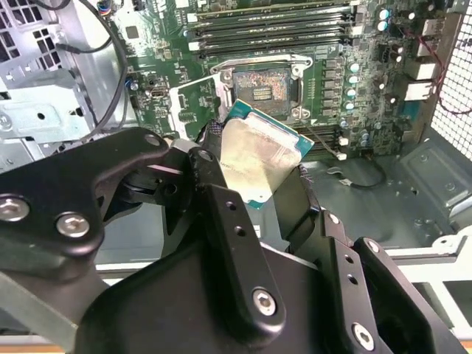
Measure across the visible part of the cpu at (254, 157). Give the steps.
Physical size ≈ 3.9 cm
Endpoints: (221, 137), (286, 176)
Apparent size = √((286 − 221)² + (176 − 137)²) = 76 px
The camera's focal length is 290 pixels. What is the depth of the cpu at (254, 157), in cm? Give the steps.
Distance = focal length × physical size / apparent size = 290 × 3.9 / 76 = 14.9 cm
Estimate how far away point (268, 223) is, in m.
0.284
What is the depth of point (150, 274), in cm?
6.3
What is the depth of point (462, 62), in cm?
23.9
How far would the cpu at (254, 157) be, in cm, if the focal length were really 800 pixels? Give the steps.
Distance = focal length × physical size / apparent size = 800 × 3.9 / 76 = 41.1 cm
